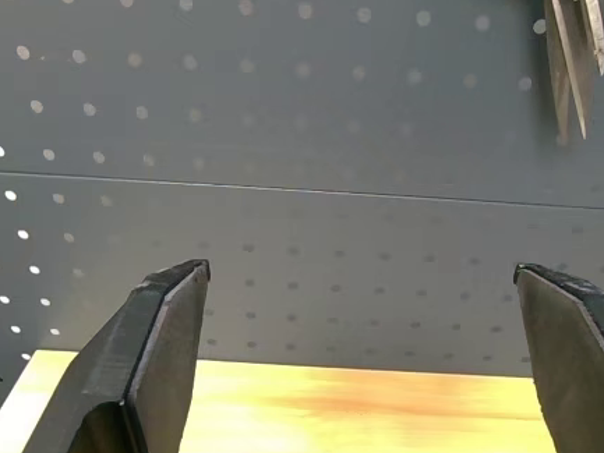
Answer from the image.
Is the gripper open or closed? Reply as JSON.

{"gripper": "open"}

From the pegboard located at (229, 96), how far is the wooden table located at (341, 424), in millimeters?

187 millimetres.

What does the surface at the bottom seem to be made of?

Light-coloured wood

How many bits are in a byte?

Eight bits

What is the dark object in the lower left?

It is one of the gripper's fingers.

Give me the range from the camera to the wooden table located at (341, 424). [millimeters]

305 millimetres.

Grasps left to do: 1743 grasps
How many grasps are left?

There are 1743 grasps left to do.

